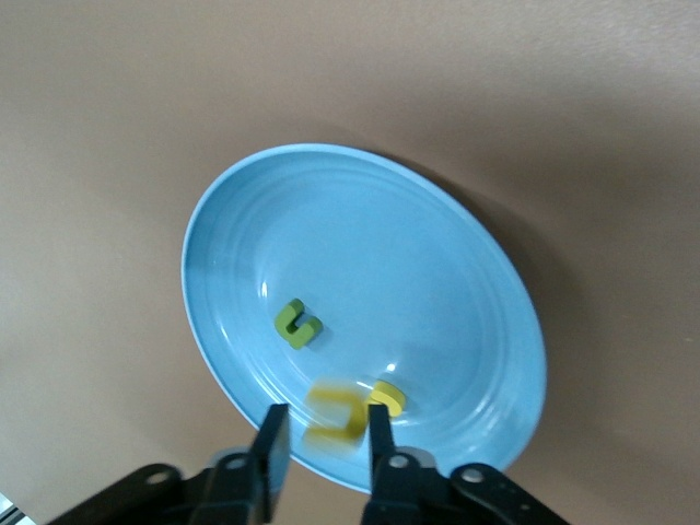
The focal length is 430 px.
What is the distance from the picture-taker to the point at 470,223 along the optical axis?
0.149 meters

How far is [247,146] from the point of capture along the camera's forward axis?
0.213 meters

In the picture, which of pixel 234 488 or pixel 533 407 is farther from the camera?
pixel 533 407

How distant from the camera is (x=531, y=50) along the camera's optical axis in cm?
14.7

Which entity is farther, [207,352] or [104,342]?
[104,342]

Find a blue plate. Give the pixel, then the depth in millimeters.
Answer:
(461, 275), 183 millimeters

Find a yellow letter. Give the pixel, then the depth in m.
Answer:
[336, 415], 0.245 m

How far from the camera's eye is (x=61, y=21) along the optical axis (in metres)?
0.233

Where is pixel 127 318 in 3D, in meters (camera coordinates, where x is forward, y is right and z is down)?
(0.323, -0.173, 0.040)

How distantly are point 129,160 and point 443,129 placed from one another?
0.191 metres

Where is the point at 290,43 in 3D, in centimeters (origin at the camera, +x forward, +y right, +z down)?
(18.2, -2.7, -9.7)

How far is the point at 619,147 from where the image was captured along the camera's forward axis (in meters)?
0.147

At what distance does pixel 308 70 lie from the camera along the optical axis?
184 mm

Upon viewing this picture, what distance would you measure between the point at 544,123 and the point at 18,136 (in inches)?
13.19

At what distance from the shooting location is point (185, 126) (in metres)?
0.225

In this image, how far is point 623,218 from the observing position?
15.5cm

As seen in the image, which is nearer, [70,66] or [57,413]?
[70,66]

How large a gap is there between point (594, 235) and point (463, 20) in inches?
3.70

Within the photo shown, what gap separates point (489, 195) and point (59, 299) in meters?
0.361
